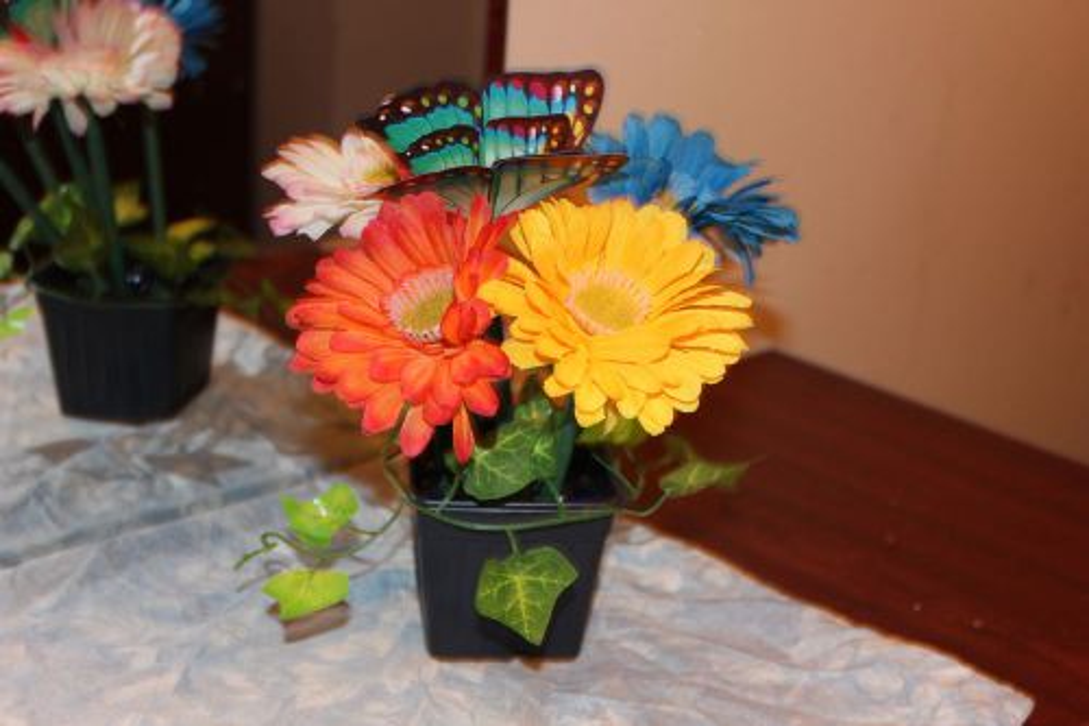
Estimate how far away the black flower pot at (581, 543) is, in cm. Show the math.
Opposite edges: (578, 455), (577, 655)
Physical size ≈ 10.4 cm
Size in pixels = √((578 - 577)² + (655 - 455)²) = 200 px
Focal length ≈ 1240 px
Depth = focal length × physical size / size in pixels = 1240 × 10.4 / 200 = 64.5 cm
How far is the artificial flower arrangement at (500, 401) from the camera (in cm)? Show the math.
Opposite edges: (551, 69), (551, 659)
Physical size ≈ 26.7 cm
Size in pixels = 659 - 69 = 590 px
Depth = focal length × physical size / size in pixels = 1240 × 26.7 / 590 = 56.1 cm
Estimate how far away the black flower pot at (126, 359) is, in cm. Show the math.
Opposite edges: (38, 310), (218, 310)
Physical size ≈ 12.9 cm
Size in pixels = 218 - 38 = 180 px
Depth = focal length × physical size / size in pixels = 1240 × 12.9 / 180 = 88.9 cm
